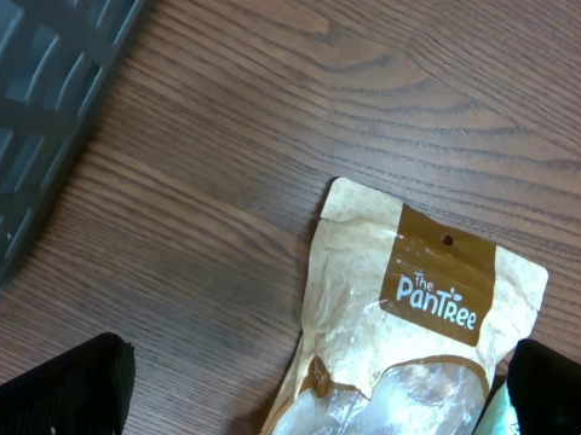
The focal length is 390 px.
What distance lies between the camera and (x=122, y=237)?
234 mm

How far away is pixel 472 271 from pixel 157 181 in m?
0.189

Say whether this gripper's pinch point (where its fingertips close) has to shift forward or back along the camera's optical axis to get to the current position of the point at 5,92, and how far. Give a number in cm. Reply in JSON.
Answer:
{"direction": "forward", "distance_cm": 4.2}

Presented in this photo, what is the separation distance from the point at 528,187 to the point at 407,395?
14.8cm

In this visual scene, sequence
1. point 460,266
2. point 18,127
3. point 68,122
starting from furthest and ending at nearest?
point 460,266 → point 68,122 → point 18,127

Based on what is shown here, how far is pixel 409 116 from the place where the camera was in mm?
233

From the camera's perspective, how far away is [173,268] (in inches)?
9.31

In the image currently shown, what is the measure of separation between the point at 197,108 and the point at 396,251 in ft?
0.456

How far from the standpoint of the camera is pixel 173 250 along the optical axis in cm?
23.6

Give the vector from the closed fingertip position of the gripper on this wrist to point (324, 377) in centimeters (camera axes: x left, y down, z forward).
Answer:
(-1.4, 5.3, 11.6)

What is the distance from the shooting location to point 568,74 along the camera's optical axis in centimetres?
23.4

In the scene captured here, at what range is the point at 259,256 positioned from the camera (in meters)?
0.237

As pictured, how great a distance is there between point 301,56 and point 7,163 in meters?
0.154

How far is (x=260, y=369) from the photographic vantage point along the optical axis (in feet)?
0.798

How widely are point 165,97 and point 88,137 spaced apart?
48 mm

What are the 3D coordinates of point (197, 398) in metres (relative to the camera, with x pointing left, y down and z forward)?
(0.056, 0.111, 0.244)

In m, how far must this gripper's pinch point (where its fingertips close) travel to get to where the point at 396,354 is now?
0.134

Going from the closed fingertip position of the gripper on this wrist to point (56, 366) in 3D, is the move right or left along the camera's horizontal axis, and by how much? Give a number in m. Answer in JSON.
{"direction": "left", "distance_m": 0.050}

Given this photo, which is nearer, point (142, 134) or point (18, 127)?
point (18, 127)

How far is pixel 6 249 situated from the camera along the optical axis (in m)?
0.203

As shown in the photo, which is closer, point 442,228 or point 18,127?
point 18,127

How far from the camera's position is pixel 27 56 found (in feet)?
0.458

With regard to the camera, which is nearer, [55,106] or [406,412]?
[55,106]

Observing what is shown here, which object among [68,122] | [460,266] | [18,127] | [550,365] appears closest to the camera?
[550,365]

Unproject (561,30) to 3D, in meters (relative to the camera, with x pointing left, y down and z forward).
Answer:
(-0.168, -0.116, 0.232)

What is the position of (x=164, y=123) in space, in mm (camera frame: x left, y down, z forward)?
(72, -54, 230)

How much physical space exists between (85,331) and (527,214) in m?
0.280
